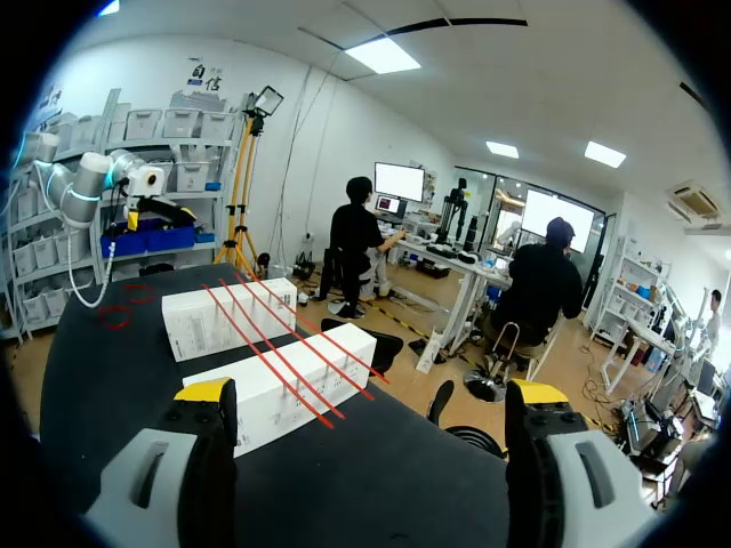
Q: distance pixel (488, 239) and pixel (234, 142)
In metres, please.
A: Approximately 5.74 m
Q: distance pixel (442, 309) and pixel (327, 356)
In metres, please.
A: Approximately 2.34 m
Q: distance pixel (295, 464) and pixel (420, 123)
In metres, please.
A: Approximately 4.81 m
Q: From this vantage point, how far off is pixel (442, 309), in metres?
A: Approximately 2.49 m
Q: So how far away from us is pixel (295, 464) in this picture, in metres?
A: Approximately 0.23 m
